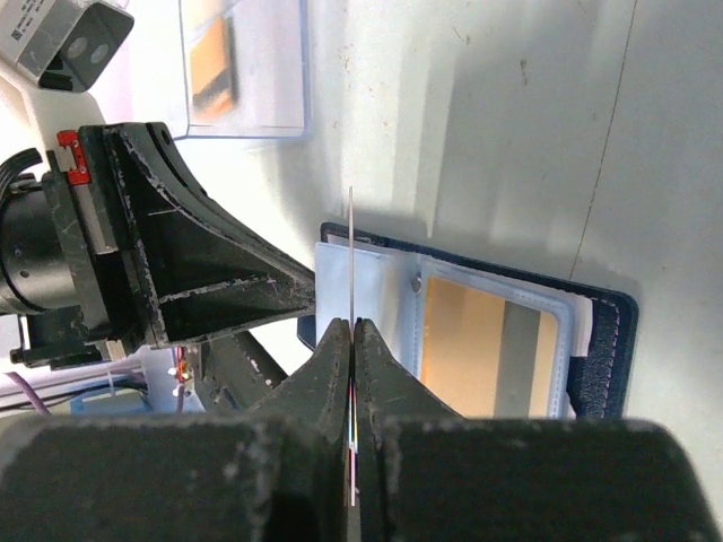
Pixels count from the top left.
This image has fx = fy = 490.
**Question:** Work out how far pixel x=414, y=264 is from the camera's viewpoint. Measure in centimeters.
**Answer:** About 18.4 cm

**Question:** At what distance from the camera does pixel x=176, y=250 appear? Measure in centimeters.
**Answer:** About 21.4 cm

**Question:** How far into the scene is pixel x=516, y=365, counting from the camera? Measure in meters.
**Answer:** About 0.149 m

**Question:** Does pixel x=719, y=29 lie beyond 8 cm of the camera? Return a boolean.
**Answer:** True

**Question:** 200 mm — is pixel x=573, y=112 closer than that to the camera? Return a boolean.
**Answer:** True

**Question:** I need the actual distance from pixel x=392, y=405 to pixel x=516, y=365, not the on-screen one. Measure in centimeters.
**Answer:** About 7.8 cm

